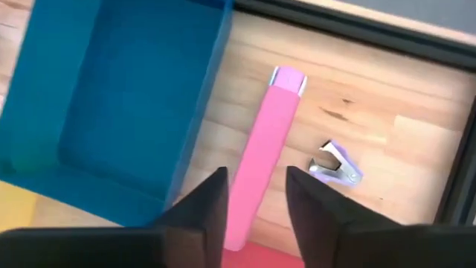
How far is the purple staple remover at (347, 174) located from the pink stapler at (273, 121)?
10.2 centimeters.
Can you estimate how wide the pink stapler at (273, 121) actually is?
3.3 centimeters.
